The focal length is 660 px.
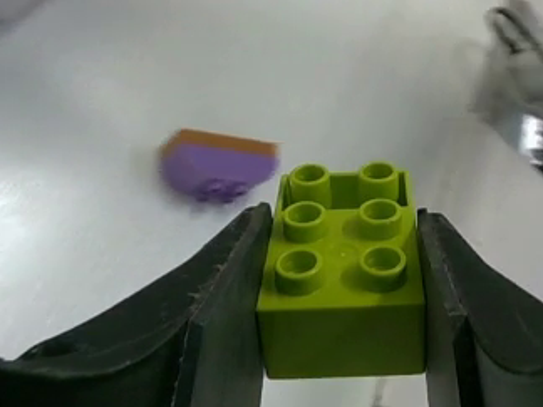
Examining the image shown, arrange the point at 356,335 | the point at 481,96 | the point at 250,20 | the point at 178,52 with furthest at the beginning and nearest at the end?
the point at 481,96 > the point at 250,20 > the point at 178,52 > the point at 356,335

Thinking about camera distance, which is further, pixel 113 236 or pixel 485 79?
pixel 485 79

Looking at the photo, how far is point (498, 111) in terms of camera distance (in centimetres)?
59.6

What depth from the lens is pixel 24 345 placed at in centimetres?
34.1

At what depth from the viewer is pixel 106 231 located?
0.378m

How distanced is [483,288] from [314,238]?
0.050 metres

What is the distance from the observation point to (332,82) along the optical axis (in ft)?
1.641

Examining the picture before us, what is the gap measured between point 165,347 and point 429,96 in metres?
0.509

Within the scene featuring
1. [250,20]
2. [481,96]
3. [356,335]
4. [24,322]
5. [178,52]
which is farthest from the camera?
[481,96]

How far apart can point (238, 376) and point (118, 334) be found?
3.5 cm

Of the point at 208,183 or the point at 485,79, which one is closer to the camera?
the point at 208,183

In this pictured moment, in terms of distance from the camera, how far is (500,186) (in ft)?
1.830

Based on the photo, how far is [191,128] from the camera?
0.425 metres

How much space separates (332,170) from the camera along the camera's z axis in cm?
47.2

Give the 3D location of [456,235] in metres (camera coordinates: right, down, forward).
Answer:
(0.036, 0.006, 0.124)

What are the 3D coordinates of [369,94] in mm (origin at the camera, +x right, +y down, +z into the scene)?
(79, -87, 517)

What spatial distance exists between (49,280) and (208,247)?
252mm

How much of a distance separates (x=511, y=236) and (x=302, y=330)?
18.22 inches

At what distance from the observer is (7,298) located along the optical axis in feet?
1.127

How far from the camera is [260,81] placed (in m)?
0.465

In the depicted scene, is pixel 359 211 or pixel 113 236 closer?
pixel 359 211

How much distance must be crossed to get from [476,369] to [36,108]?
350 millimetres

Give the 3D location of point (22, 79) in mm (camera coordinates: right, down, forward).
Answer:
(-135, -69, 381)
